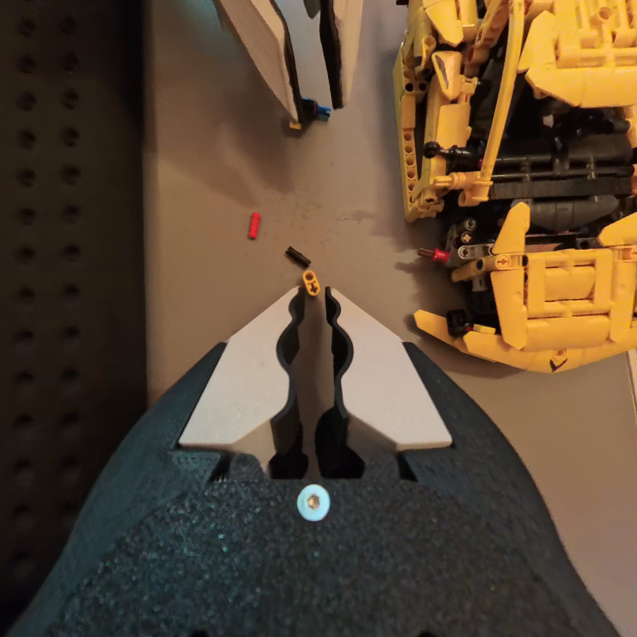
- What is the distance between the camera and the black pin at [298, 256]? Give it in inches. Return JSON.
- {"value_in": 6.3}
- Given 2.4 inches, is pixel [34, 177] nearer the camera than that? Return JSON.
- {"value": false}
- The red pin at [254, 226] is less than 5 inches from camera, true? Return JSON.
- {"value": false}
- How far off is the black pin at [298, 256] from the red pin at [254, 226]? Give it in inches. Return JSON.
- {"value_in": 1.3}
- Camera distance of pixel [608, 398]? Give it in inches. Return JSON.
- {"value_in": 6.4}
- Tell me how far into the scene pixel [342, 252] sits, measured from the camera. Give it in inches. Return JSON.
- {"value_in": 6.6}
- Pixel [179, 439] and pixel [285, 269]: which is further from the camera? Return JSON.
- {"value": "pixel [285, 269]"}
